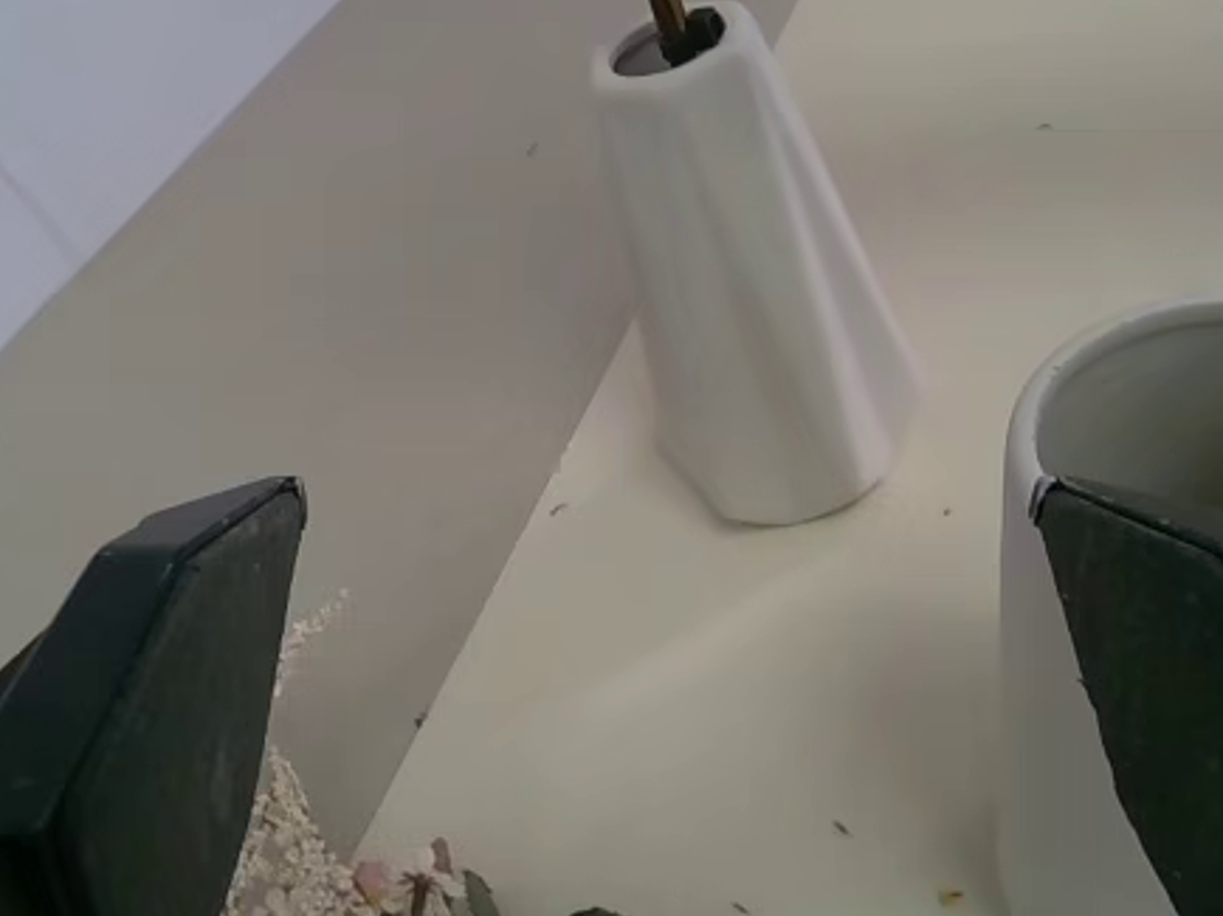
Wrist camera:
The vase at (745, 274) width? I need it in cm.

6.0 centimetres.

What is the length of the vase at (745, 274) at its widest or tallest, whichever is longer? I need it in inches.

5.9 inches.

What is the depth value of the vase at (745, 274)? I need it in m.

0.285 metres.

